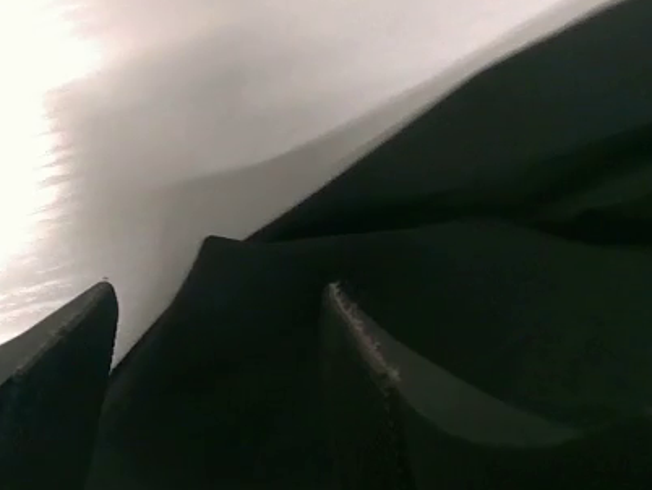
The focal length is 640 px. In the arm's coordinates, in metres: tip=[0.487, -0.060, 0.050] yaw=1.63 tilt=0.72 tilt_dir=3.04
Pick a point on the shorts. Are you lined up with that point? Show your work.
Shorts: pixel (565, 236)
Spot straight below the gripper: (208, 277)
Error right in the picture ≈ 0.099 m
Error up in the picture ≈ 0.009 m
Picture right, in the arm's axes = (cos(yaw), sin(yaw)) = (cos(1.63), sin(1.63)) = (-0.059, 0.998)
Picture up, in the arm's axes = (-sin(yaw), cos(yaw)) = (-0.998, -0.059)
Move = error right × picture right + error up × picture up = 0.099 × (-0.059, 0.998) + 0.009 × (-0.998, -0.059) = (-0.015, 0.098) m
Target = tip + move = (0.487, -0.060) + (-0.015, 0.098) = (0.472, 0.038) m
Length of the move = √((-0.015)² + 0.098²) = 0.099 m
Lined up (within 0.02 m)? 0.099 ≥ 0.02, so no
